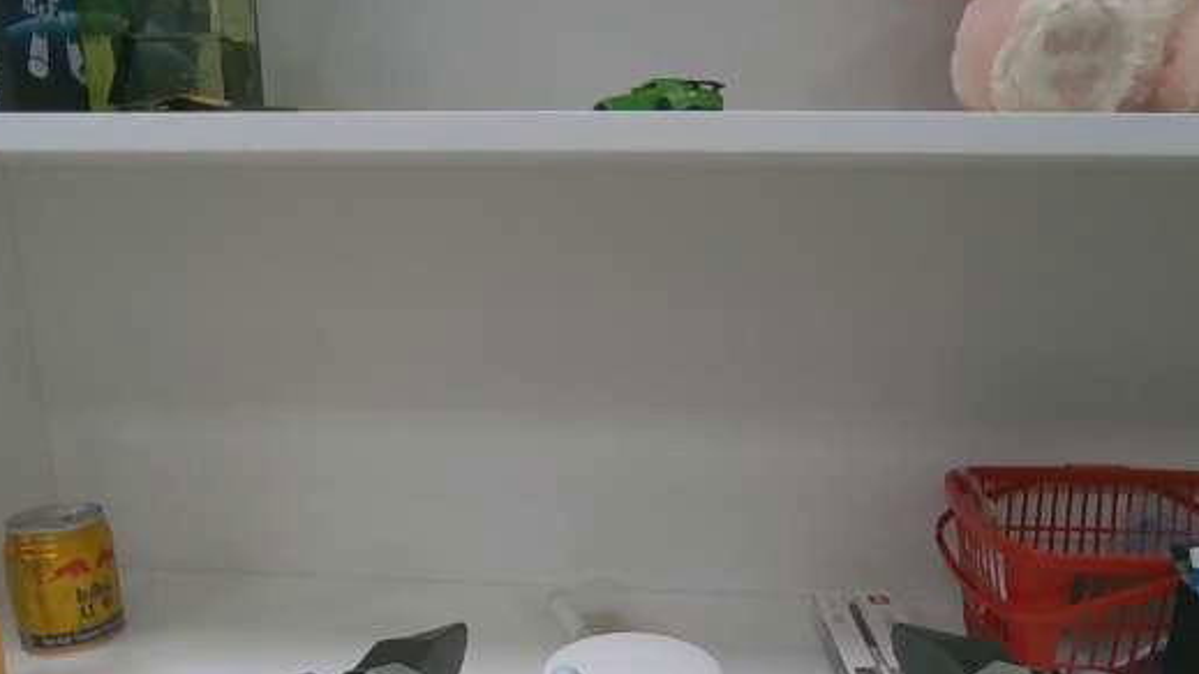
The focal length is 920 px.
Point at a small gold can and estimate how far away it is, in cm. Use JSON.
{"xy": [58, 545], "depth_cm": 60.8}
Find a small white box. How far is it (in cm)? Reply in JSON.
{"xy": [853, 622], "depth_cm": 63.2}
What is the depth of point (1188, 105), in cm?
45.7
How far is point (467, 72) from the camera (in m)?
0.65
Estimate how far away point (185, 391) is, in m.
0.72
